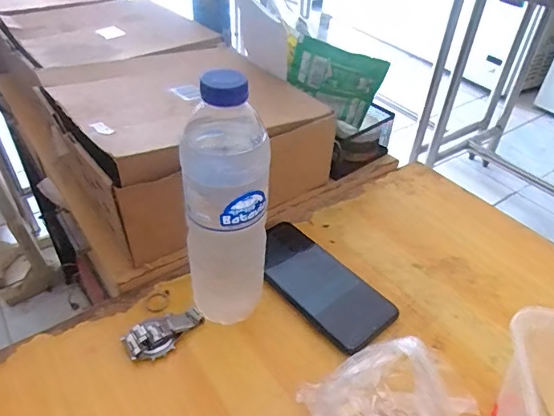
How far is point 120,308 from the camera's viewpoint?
0.418 metres

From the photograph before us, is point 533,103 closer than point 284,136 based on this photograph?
No

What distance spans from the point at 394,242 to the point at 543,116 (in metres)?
2.310

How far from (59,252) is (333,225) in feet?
3.411

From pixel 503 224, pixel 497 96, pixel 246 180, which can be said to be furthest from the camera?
pixel 497 96

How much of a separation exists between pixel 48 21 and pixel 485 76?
7.659 feet

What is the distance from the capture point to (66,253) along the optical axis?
4.289 feet

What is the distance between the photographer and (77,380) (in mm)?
368

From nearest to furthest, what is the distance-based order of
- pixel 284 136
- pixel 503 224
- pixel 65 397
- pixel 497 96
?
pixel 65 397, pixel 284 136, pixel 503 224, pixel 497 96

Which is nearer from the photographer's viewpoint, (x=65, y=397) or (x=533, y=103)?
(x=65, y=397)

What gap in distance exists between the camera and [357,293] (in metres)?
0.440

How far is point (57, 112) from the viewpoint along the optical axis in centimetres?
46.9

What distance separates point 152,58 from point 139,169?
0.263 metres

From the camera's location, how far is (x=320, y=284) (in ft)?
1.480

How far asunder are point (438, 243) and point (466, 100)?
7.432 feet

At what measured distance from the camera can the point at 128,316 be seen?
0.413 meters

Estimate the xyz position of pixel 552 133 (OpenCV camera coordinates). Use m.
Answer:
(1.329, -0.358, 2.156)

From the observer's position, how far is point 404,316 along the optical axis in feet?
1.389

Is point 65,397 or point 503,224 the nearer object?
point 65,397

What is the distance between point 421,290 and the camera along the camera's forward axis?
45.3 centimetres

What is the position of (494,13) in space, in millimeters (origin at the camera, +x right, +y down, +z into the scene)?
(1118, -998, 2295)

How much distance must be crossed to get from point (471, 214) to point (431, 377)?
0.992 feet

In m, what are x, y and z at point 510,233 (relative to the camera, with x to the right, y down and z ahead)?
(0.276, 0.030, 0.530)
